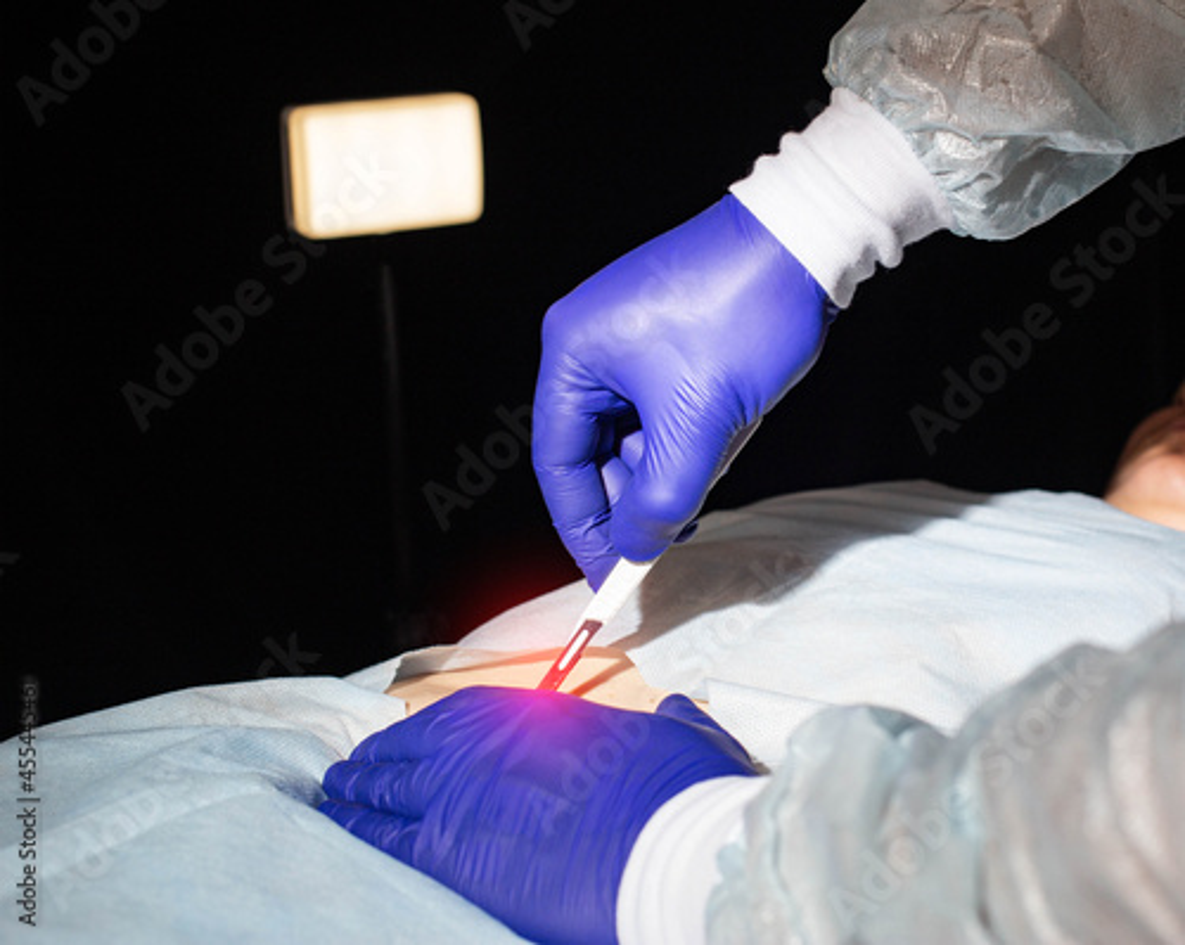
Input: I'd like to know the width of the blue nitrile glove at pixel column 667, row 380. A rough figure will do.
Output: Approximately 0.08 metres.
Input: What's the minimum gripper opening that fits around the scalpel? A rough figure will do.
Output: roughly 0.01 metres
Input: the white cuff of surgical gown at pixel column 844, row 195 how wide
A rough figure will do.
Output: 0.08 metres wide.
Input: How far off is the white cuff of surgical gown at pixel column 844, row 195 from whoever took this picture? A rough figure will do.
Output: Its depth is about 0.62 metres.
